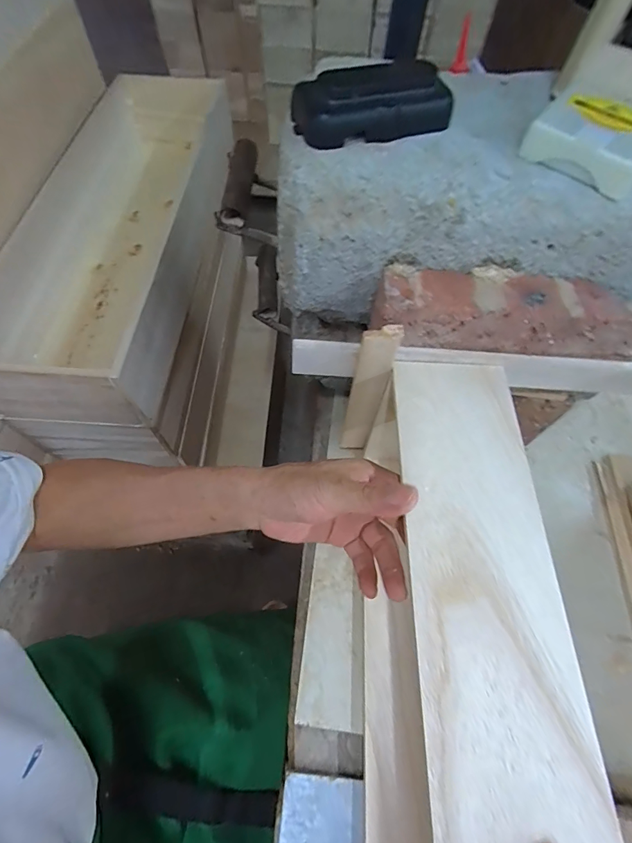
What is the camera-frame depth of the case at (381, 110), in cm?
25.9
